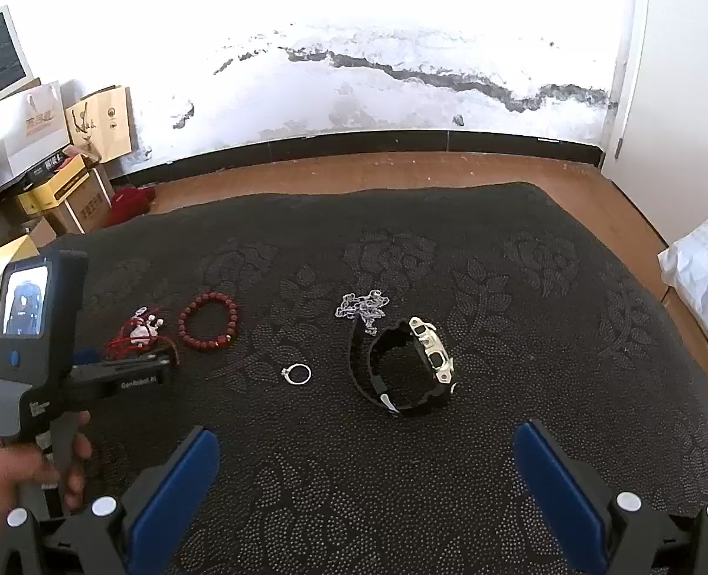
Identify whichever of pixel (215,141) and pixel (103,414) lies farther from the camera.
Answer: pixel (215,141)
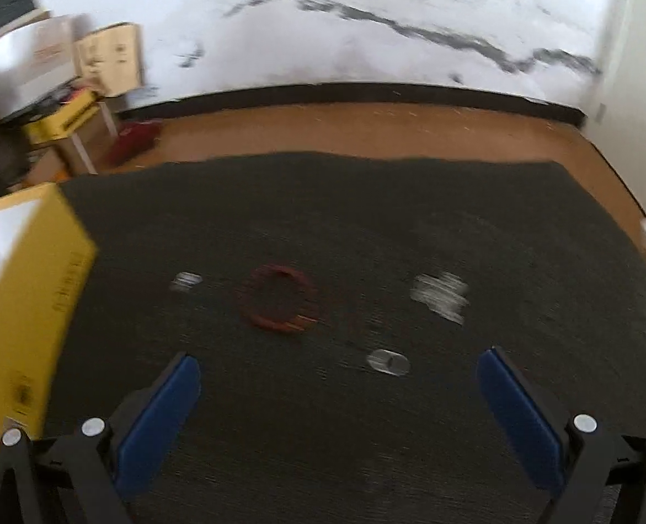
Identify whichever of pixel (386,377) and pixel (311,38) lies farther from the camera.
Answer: pixel (311,38)
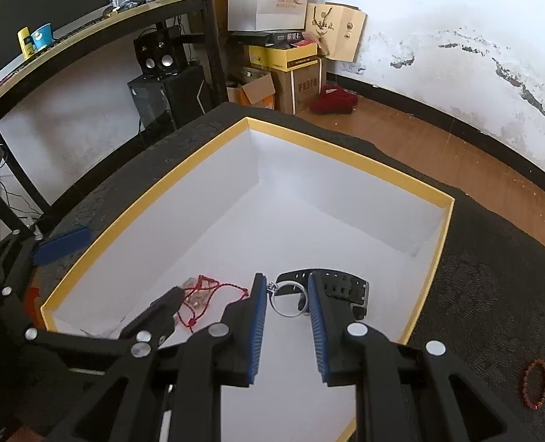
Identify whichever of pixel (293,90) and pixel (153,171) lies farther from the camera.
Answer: pixel (293,90)
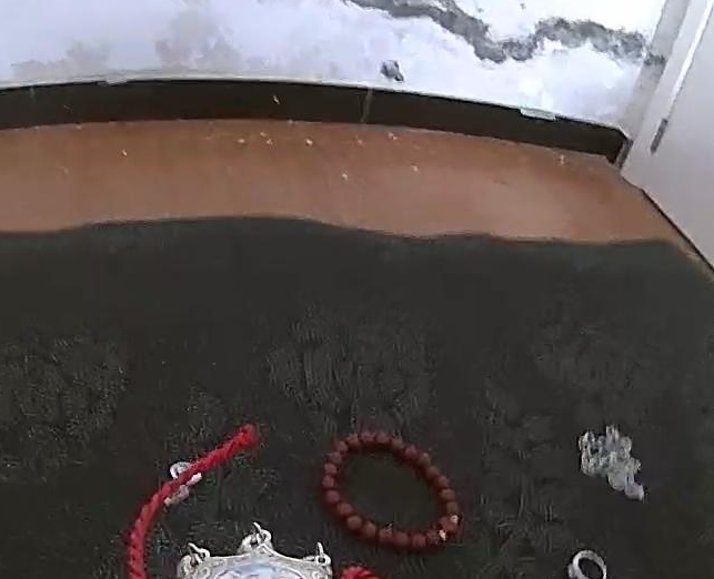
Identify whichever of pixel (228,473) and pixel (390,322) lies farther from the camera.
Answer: pixel (390,322)
